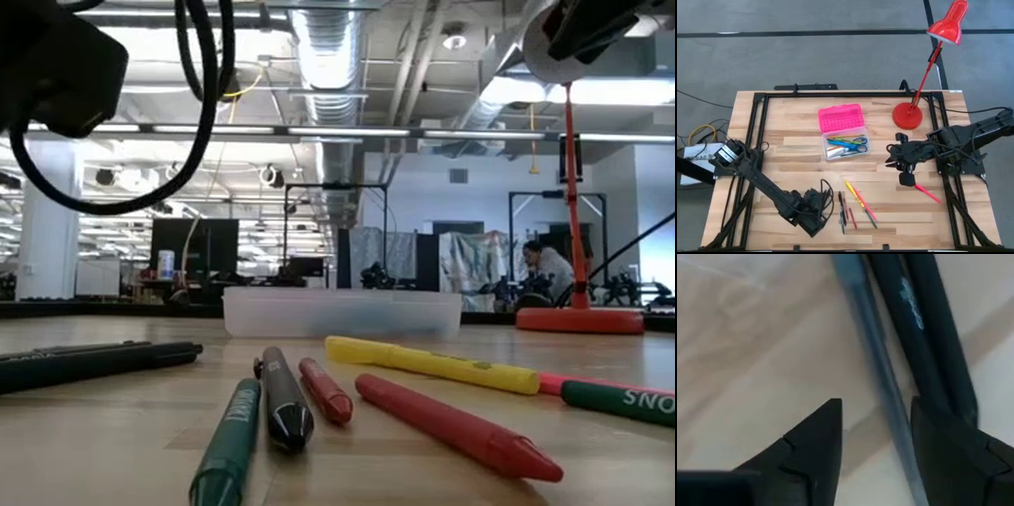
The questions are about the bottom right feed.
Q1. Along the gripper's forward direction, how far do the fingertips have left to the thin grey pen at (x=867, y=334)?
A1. about 0.016 meters

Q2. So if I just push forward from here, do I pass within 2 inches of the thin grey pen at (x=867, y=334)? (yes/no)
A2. yes

